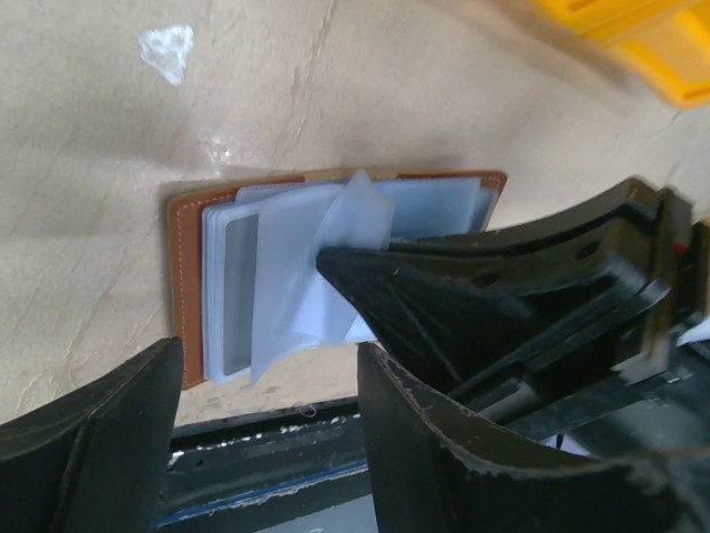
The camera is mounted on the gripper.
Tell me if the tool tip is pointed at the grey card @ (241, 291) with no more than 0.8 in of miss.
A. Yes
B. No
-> B.
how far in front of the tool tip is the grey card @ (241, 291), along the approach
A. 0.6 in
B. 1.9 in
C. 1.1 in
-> B.
